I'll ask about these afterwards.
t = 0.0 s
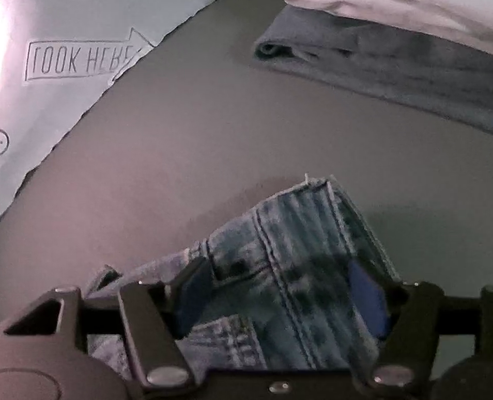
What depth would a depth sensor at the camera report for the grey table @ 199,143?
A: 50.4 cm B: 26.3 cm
B
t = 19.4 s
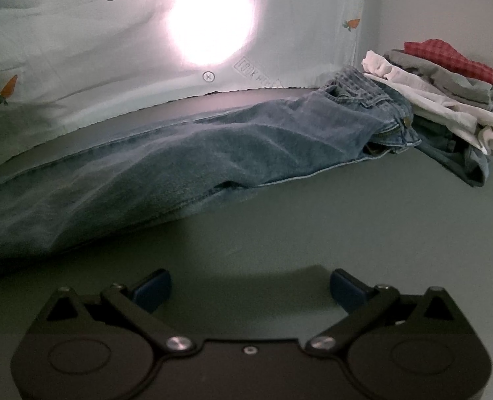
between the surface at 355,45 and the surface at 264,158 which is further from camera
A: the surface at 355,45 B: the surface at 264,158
A
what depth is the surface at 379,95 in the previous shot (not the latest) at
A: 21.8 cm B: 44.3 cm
A
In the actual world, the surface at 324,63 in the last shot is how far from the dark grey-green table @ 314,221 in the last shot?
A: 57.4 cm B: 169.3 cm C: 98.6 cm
A
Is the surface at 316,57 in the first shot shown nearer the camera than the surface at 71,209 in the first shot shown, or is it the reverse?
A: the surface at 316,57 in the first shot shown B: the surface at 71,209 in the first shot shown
A
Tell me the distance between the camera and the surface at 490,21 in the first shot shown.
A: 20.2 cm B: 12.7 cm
B
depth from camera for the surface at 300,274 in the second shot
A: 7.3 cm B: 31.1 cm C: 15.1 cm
C
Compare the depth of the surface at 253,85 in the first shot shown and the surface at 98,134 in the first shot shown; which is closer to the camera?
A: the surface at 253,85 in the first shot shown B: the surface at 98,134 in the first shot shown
A
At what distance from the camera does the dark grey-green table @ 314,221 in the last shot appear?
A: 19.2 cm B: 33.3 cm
A
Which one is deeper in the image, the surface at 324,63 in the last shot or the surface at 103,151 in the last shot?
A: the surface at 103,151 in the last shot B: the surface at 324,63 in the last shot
B
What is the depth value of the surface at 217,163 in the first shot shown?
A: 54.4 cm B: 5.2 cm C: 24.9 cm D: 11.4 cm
C
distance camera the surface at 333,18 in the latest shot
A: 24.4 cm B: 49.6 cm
B
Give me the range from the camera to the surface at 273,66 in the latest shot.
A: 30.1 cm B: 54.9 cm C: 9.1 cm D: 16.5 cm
B
